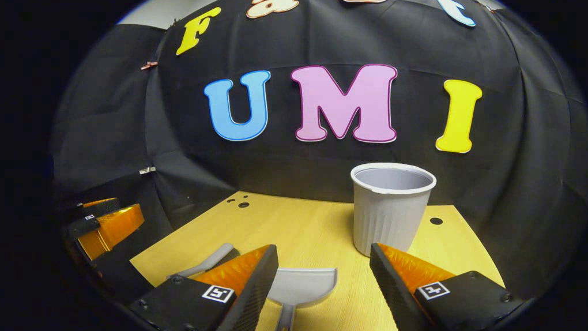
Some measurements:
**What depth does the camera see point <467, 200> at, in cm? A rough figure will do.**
44 centimetres

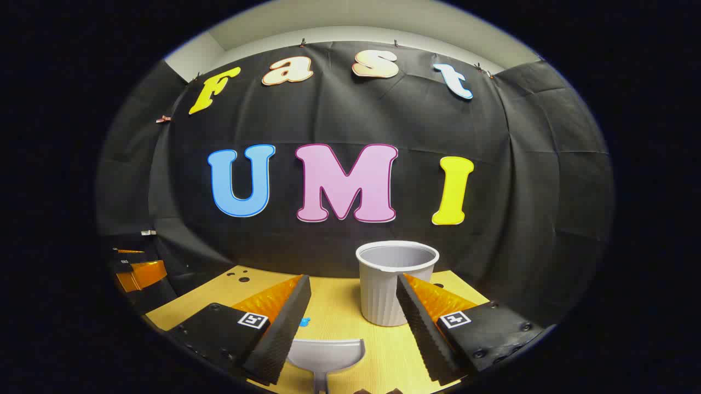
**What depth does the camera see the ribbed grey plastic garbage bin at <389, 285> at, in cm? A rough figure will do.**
35 centimetres

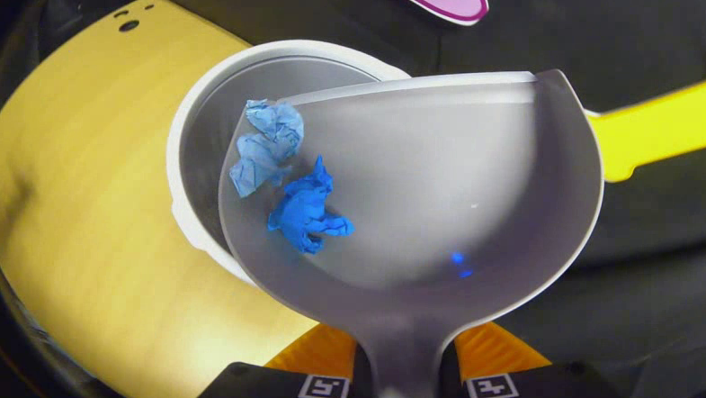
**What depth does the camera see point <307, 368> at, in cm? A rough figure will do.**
8 centimetres

